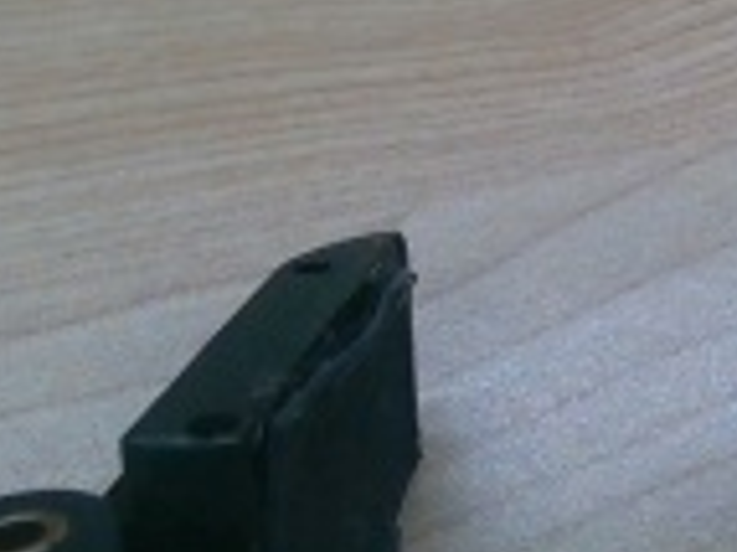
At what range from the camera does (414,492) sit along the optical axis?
0.360 feet

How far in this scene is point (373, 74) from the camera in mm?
135

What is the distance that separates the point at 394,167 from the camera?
12.8 centimetres

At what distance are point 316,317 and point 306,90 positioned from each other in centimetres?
5.9

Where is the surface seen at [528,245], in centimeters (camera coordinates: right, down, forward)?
(1.7, -0.3, 12.1)

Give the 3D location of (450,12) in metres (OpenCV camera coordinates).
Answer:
(0.010, -0.032, 0.139)

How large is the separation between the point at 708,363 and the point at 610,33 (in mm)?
46

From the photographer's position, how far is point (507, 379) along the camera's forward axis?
114mm

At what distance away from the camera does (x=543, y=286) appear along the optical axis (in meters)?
0.118

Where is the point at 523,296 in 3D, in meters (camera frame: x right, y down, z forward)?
(0.016, 0.002, 0.118)

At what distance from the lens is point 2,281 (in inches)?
5.01

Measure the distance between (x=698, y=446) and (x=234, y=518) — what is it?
0.055 metres

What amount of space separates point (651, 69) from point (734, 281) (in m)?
0.030

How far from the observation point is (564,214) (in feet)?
0.401

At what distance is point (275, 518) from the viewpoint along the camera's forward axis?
0.227 ft

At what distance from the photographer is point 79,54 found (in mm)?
142
